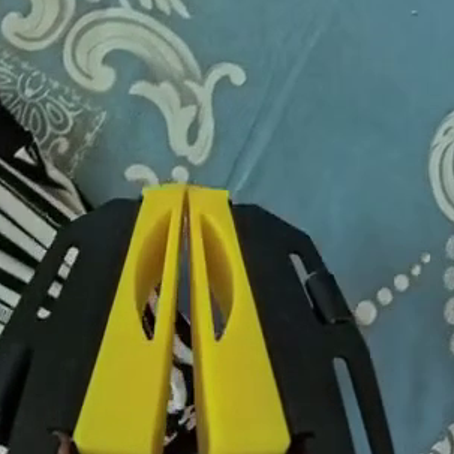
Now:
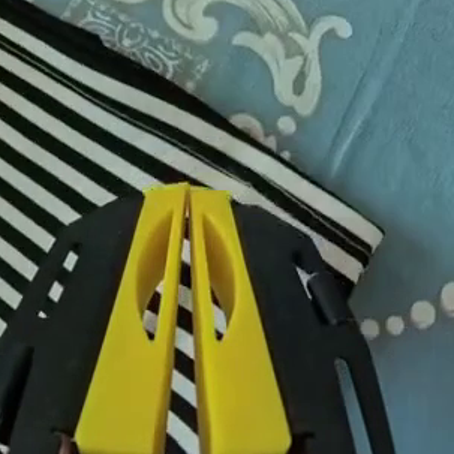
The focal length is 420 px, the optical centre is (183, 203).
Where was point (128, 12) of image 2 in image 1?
[30, 60]
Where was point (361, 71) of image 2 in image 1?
[253, 117]
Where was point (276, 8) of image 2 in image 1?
[172, 55]
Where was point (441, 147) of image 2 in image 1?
[327, 189]
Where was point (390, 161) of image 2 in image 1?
[278, 204]
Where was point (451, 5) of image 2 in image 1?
[346, 46]
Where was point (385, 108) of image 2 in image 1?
[275, 154]
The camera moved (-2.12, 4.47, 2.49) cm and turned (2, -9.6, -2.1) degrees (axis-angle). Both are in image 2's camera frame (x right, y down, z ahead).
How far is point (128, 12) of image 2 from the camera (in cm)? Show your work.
In image 1: (30, 60)
Lens distortion: too large to triangulate
Estimated depth ≈ 32.0 cm
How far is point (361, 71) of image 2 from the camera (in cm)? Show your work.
In image 1: (253, 117)
Lens distortion: too large to triangulate
Estimated depth ≈ 28.5 cm
